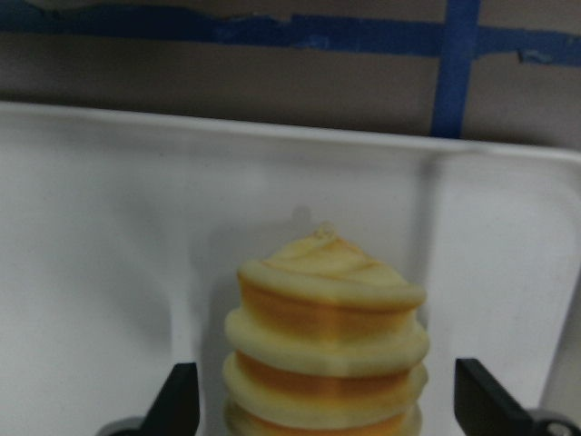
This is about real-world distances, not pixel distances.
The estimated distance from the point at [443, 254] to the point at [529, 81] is 6.2 centimeters.
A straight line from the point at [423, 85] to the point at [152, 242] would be 10.6 centimeters long.
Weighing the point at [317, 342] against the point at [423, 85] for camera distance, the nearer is the point at [317, 342].
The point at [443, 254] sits 14.6 centimeters from the camera.
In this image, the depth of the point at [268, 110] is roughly 14.0 centimeters.
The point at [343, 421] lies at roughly 11.4 centimeters from the camera.
